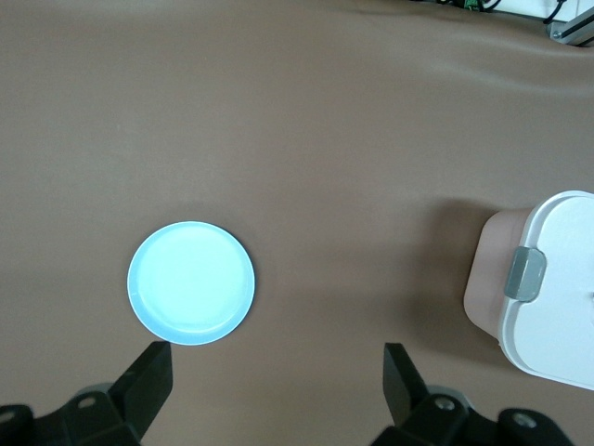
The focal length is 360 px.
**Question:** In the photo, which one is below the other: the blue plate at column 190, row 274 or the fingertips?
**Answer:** the fingertips

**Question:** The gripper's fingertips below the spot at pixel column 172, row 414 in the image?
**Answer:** no

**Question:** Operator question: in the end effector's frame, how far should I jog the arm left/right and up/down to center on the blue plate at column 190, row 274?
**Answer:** left: 15.7cm, then down: 4.4cm

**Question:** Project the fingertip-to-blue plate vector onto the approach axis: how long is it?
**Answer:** approximately 38.0cm

